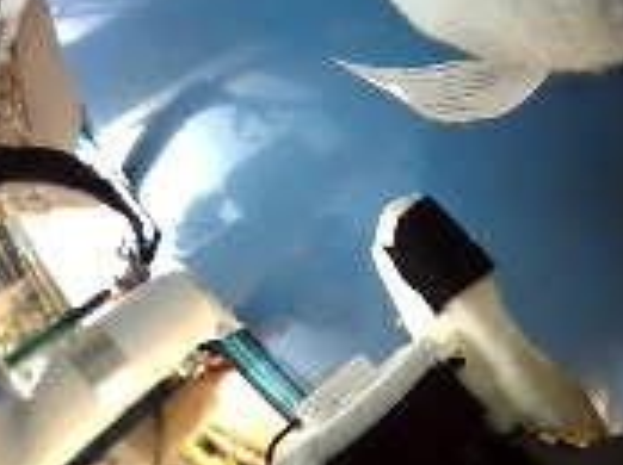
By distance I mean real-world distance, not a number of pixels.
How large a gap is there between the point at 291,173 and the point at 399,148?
5.0cm

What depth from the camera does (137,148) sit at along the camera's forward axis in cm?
17.4

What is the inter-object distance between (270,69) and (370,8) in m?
0.048

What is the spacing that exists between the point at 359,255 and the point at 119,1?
0.699 ft

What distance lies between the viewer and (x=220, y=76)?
0.116 metres

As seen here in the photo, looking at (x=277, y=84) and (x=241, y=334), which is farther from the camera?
(x=241, y=334)

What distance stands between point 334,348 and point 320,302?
4.2cm

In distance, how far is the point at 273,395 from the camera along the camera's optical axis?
14.81 inches

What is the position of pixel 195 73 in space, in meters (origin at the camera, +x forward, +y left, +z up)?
(0.120, 0.057, 0.084)

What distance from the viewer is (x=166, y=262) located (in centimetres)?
33.1

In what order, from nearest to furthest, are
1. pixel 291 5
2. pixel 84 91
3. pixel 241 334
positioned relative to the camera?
pixel 291 5 < pixel 84 91 < pixel 241 334

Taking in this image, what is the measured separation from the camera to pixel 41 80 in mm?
1537

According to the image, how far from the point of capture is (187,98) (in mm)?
131

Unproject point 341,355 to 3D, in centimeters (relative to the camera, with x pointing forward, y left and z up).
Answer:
(18.0, -2.3, -8.3)

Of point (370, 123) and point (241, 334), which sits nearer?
point (370, 123)

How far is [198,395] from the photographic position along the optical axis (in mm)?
769

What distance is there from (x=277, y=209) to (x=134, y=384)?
22.4cm

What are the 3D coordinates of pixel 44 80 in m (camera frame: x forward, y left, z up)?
(1.503, 2.425, 1.460)

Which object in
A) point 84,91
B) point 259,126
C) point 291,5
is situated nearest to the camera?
point 291,5

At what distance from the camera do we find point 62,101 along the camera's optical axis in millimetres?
1501

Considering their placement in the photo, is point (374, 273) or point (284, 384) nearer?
point (374, 273)

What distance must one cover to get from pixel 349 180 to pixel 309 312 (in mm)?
94

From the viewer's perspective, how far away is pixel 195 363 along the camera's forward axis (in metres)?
0.590
